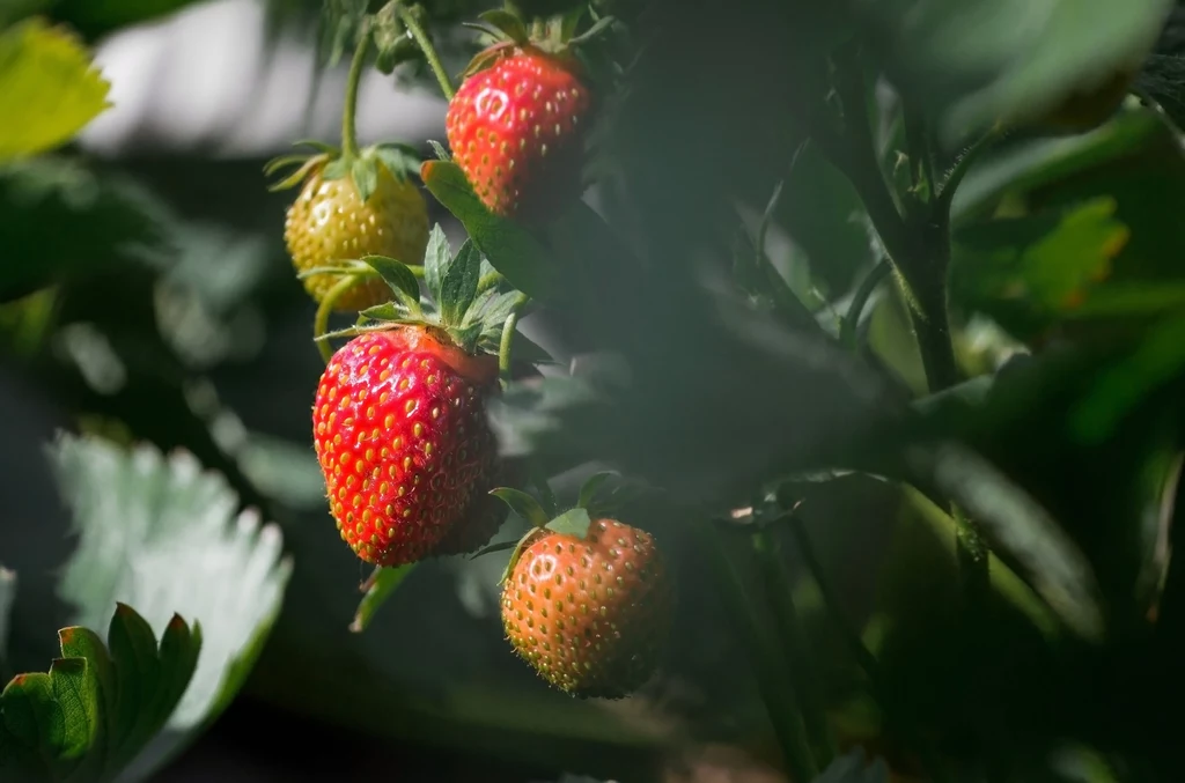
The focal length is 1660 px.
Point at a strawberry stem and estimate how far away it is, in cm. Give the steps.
Pixel: (353, 96)
Edge pixels: (345, 157), (363, 21)
Size in pixels = sqrt((363 - 345)^2 + (157 - 21)^2) = 137 px
Physical size ≈ 2.2 cm
Distance = focal length * physical size / size in pixels = 1660 * 2.2 / 137 = 26.7 cm
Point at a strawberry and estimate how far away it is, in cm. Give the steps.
Pixel: (414, 413)
Edge pixels: (391, 566), (439, 227)
Size in pixels = sqrt((439 - 391)^2 + (566 - 227)^2) = 342 px
Physical size ≈ 5.0 cm
Distance = focal length * physical size / size in pixels = 1660 * 5.0 / 342 = 24.3 cm
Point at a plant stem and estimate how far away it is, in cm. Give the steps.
Pixel: (795, 644)
Edge pixels: (762, 529), (826, 766)
Size in pixels = sqrt((826 - 762)^2 + (766 - 529)^2) = 245 px
Physical size ≈ 4.0 cm
Distance = focal length * physical size / size in pixels = 1660 * 4.0 / 245 = 27.1 cm
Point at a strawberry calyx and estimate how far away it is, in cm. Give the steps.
Pixel: (447, 302)
Edge pixels: (311, 272), (515, 311)
Size in pixels = sqrt((515 - 311)^2 + (311 - 272)^2) = 208 px
Physical size ≈ 3.1 cm
Distance = focal length * physical size / size in pixels = 1660 * 3.1 / 208 = 24.7 cm
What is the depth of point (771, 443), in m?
0.173
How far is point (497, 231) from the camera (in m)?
0.225
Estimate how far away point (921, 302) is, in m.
0.227
